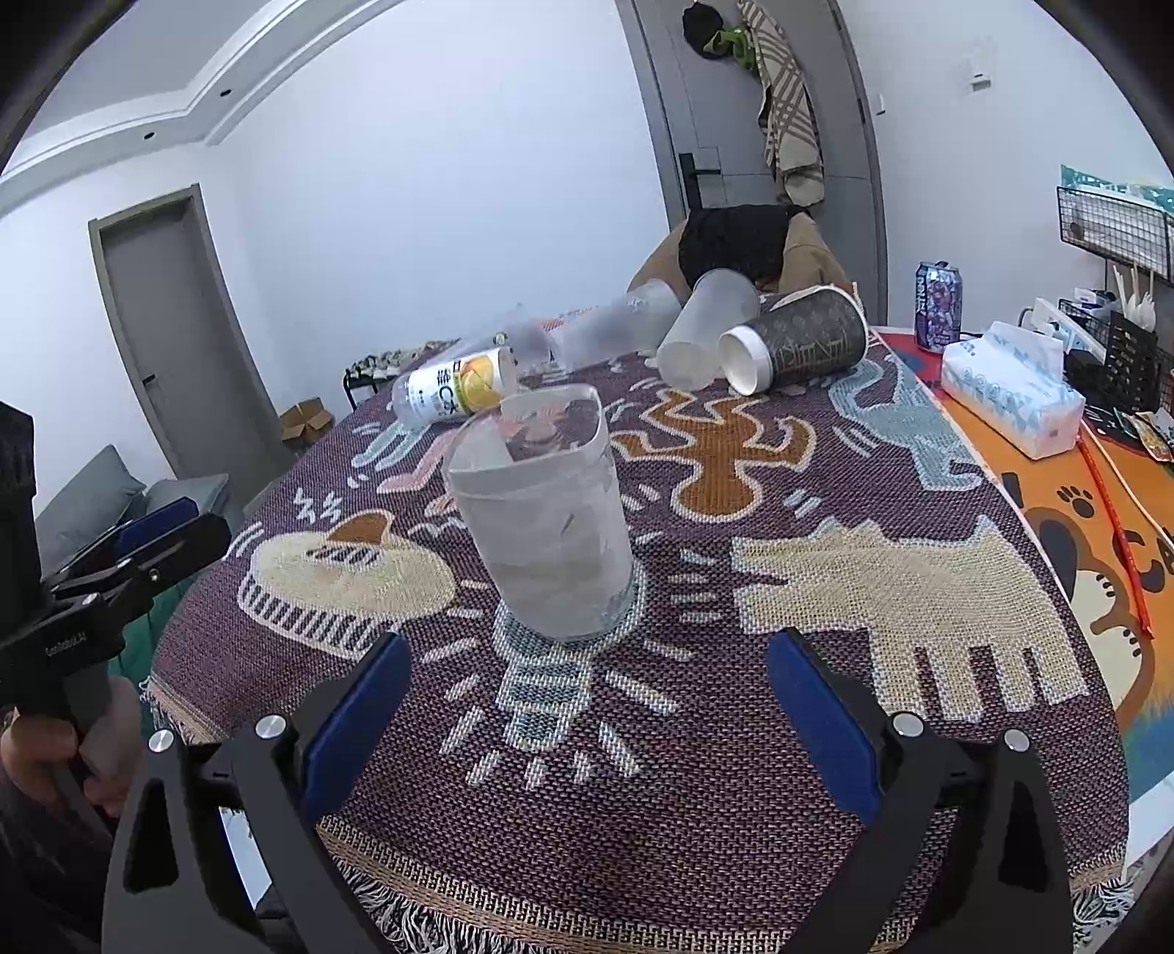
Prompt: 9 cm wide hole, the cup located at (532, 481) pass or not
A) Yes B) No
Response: A

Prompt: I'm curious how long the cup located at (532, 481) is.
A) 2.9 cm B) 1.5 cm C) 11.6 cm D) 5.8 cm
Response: C

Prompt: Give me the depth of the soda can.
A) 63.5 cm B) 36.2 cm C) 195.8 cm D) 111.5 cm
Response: B

